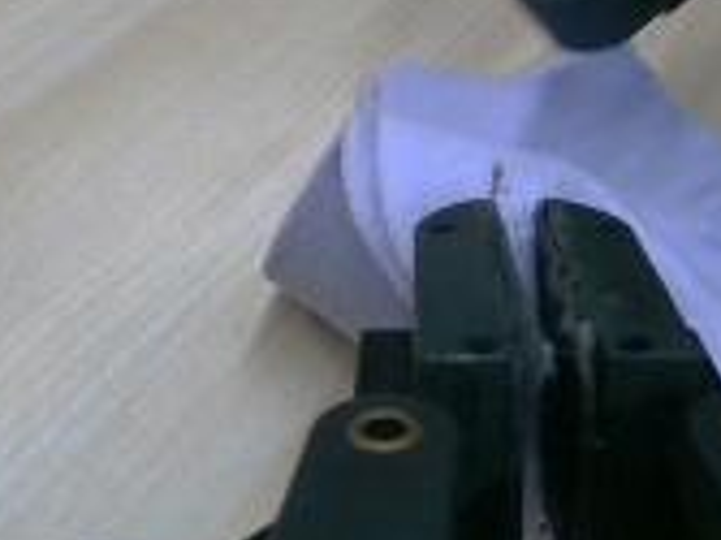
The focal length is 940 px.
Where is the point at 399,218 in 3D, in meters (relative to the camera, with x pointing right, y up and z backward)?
(0.005, 0.006, -0.112)

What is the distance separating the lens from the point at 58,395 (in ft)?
0.512

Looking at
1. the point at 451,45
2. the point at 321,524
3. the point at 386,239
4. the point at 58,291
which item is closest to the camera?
the point at 321,524

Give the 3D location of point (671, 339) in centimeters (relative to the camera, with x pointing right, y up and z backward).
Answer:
(2.6, -0.6, -7.5)

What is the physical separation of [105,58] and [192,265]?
0.169 feet

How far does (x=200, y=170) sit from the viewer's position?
183mm

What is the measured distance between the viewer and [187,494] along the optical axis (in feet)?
0.498

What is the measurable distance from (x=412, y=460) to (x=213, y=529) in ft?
0.306

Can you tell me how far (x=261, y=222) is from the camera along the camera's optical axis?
0.591 feet

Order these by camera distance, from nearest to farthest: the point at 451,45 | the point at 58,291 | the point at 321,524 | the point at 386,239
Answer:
the point at 321,524
the point at 386,239
the point at 58,291
the point at 451,45

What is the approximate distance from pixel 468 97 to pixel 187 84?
8.6 centimetres

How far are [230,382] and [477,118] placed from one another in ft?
0.220

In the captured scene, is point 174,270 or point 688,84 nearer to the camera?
point 174,270

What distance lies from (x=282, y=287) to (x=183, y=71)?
0.060 meters

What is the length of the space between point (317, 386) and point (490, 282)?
0.084 m

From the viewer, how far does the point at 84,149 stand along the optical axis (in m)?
0.181

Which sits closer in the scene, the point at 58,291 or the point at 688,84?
the point at 58,291

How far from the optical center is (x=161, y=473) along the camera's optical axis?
6.01 inches

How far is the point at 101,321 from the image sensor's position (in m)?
0.164

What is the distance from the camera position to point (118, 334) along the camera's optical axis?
0.535 ft

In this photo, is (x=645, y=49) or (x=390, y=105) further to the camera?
(x=645, y=49)

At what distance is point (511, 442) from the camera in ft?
0.247

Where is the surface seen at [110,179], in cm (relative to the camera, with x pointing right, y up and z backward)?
(-4.6, 1.7, -17.9)
